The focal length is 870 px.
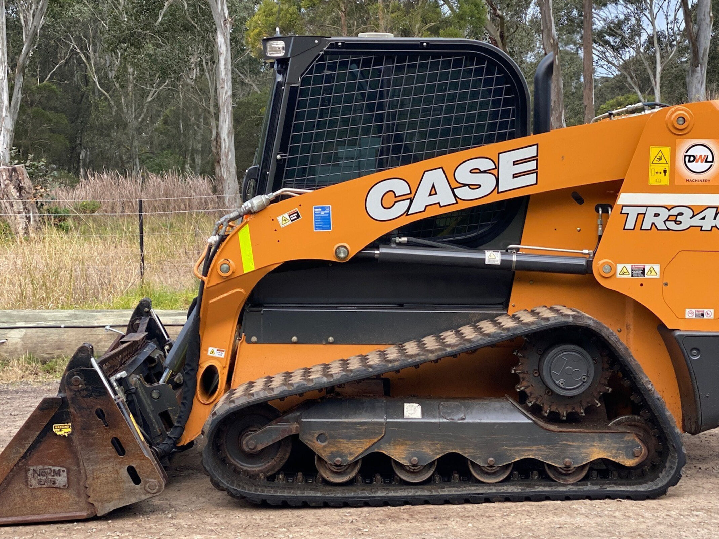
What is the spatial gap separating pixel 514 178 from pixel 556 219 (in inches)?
15.1

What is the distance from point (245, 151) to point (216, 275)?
34577 mm

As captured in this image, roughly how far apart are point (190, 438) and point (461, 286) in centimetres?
174

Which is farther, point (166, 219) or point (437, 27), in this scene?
point (437, 27)

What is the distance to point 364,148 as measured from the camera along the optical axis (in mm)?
4806

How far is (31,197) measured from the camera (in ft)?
49.9

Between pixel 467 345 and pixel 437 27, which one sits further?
pixel 437 27

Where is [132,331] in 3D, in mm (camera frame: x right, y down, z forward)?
(-1581, 435, 6093)

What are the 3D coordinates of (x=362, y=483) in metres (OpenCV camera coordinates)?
(0.02, 1.12, 4.60)

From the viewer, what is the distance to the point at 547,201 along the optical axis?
4740 millimetres

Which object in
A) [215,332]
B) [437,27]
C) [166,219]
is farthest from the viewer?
[437,27]

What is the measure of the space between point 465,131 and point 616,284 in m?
1.16

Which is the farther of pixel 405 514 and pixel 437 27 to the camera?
pixel 437 27

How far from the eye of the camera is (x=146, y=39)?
115 ft

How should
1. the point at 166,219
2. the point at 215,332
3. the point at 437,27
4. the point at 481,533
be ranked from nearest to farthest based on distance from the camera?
the point at 481,533 < the point at 215,332 < the point at 166,219 < the point at 437,27

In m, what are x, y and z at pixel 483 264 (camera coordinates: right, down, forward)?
(0.66, -0.03, 4.64)

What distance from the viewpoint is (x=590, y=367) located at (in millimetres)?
4461

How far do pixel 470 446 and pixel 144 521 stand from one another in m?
1.71

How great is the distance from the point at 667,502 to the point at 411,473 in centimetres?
132

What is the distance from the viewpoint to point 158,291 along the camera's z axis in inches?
415

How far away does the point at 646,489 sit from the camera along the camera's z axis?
4.50m

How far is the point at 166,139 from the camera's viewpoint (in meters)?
44.2

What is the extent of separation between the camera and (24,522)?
14.5 feet
